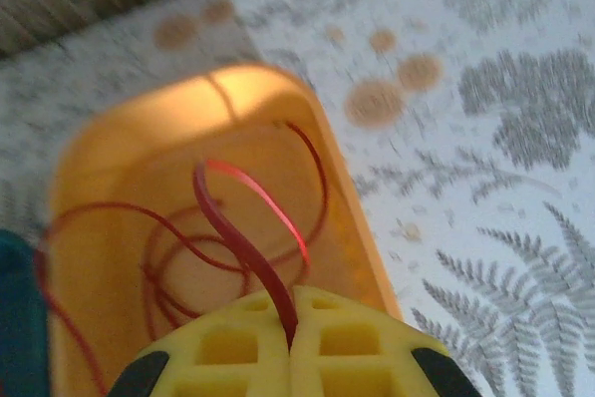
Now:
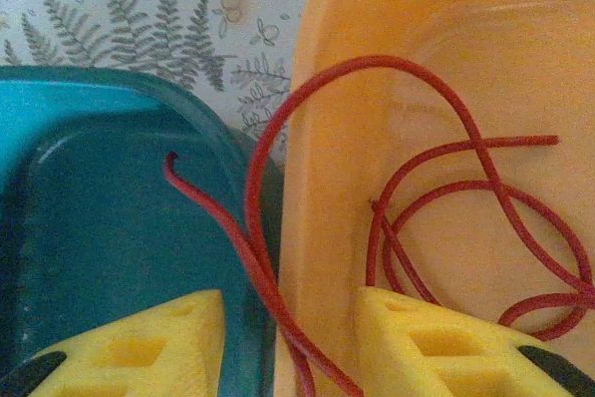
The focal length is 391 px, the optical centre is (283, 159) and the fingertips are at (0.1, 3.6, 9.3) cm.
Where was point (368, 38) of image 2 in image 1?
[86, 195]
